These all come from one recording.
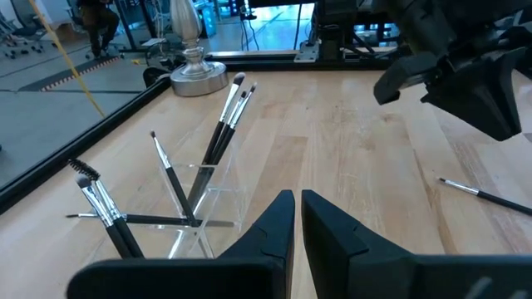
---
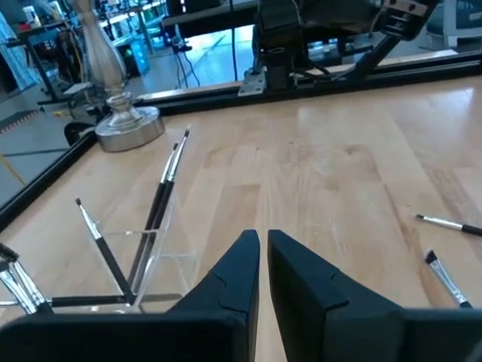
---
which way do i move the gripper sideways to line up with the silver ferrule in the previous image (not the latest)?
left
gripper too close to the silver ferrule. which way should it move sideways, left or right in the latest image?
left
